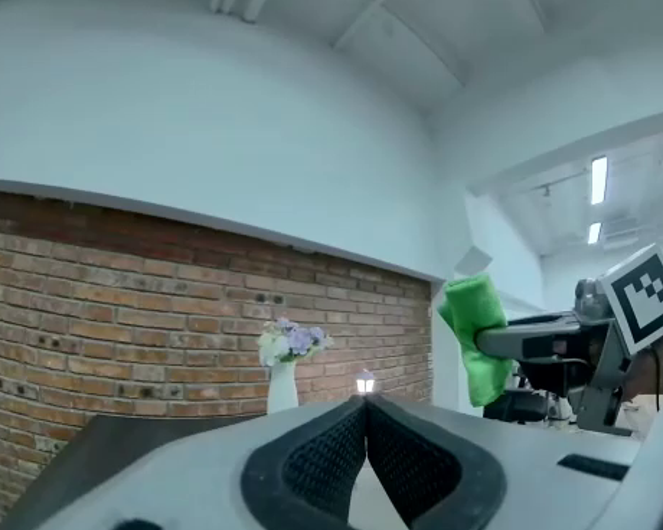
Prompt: How far is the point at (192, 429) from where the picture was taken? A rough figure will do.
Response: 500 mm

Prompt: How far is the point at (395, 465) to the point at (192, 429)? A rough figure will do.
Response: 747 mm

Prompt: Find the depth of the point at (519, 295). A rough figure will do.
Response: 2302 mm

Prompt: Depth of the point at (224, 367) from the viewer? A rough figure will do.
Response: 687 mm

Prompt: Camera distance of the point at (293, 149)? A rough figure will do.
Response: 906 mm

Prompt: is the point at (353, 303) closer than 500 mm to the camera
Return a boolean.
Response: false

